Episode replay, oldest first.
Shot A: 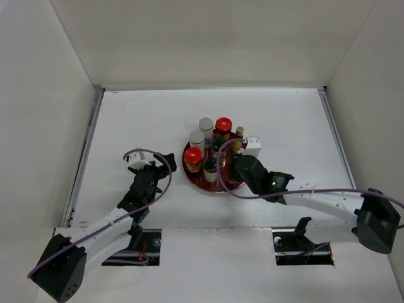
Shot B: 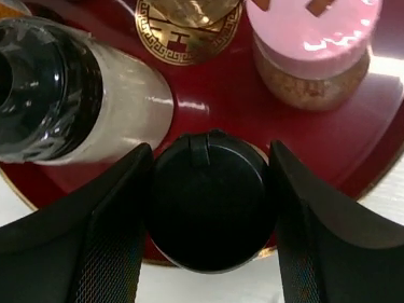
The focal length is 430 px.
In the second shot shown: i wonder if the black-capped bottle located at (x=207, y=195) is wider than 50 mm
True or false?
False
